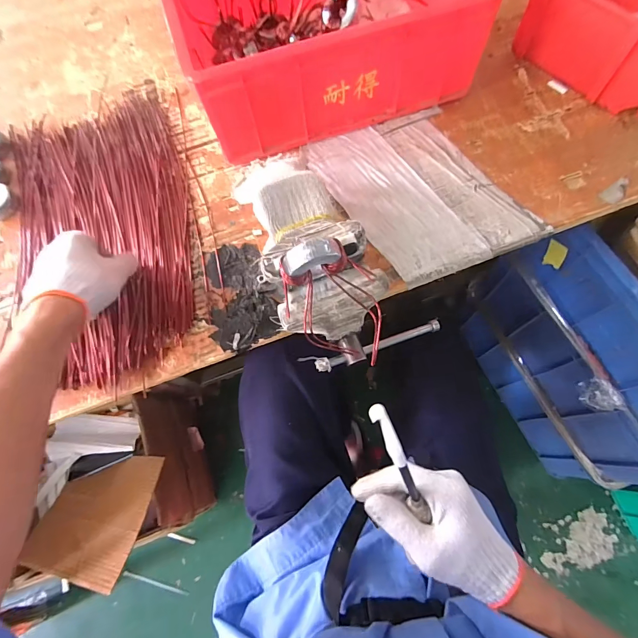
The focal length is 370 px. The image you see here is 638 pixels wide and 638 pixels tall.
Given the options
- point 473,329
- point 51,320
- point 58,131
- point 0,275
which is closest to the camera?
point 51,320

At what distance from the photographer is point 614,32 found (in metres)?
0.469

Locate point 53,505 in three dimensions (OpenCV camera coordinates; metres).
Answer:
(-0.605, 0.427, 0.861)

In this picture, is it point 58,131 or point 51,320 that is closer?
point 51,320

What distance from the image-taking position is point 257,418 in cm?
51.5

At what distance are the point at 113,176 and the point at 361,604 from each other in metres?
0.629

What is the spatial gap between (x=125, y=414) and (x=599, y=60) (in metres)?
1.116

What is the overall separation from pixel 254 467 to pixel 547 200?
54.8cm

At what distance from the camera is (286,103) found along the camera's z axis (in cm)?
48.3

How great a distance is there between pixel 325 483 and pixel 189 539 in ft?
2.659

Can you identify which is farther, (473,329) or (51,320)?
(473,329)

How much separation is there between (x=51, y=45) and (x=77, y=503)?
0.919 meters

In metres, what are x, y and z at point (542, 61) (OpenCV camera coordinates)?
(0.353, -0.405, 0.566)

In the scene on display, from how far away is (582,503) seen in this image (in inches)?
39.51

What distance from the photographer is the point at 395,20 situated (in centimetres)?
43.4

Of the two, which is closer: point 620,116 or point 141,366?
point 141,366

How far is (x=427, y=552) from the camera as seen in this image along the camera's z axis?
0.997 feet

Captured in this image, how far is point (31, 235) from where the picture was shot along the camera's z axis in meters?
0.518

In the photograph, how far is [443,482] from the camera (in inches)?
12.63

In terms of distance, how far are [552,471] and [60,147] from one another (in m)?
1.366

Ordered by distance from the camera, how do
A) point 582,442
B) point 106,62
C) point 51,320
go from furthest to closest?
point 582,442, point 106,62, point 51,320

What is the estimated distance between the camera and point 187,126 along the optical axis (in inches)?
22.95

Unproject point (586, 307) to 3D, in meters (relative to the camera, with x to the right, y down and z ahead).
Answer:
(0.484, -0.021, 0.649)
